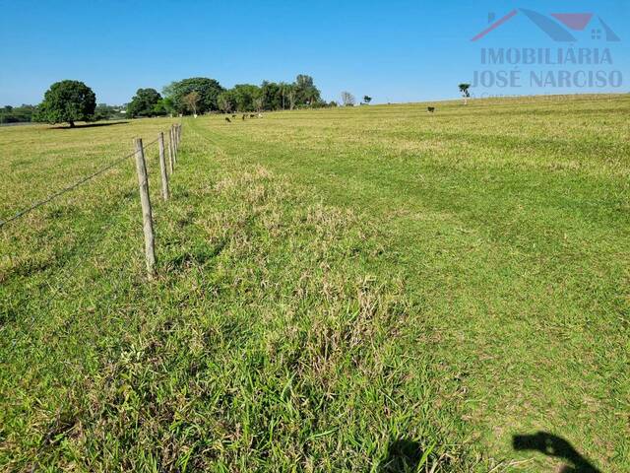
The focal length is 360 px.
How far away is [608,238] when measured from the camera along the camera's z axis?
6.97 m

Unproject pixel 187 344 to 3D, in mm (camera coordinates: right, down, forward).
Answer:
(-1480, 1251, 4211)

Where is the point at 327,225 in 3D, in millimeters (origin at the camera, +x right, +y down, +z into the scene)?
(277, -255, 8164)

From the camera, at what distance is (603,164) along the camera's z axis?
12.9 m

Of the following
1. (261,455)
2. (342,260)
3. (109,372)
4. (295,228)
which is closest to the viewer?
(261,455)

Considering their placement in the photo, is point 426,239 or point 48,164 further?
point 48,164

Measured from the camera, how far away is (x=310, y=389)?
352 cm

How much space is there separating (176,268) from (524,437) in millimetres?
5280

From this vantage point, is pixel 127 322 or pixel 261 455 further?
pixel 127 322

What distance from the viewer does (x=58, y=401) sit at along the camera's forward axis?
3395 millimetres

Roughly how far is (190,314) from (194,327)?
399 mm

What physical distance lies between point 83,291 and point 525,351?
6090 mm

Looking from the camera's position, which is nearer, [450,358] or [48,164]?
[450,358]

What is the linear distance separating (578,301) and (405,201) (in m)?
5.77

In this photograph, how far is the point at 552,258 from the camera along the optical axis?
249 inches

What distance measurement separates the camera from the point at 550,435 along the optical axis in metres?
3.12

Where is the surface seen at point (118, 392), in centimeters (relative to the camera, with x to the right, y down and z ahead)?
(-186, 148, 344)

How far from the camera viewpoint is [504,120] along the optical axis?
108ft

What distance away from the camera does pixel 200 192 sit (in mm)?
11727

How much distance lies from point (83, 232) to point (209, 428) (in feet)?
23.1

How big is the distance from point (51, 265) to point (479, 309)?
23.7 ft

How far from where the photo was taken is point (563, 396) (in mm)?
3494

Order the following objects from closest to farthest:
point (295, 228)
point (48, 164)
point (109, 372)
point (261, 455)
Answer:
point (261, 455) < point (109, 372) < point (295, 228) < point (48, 164)
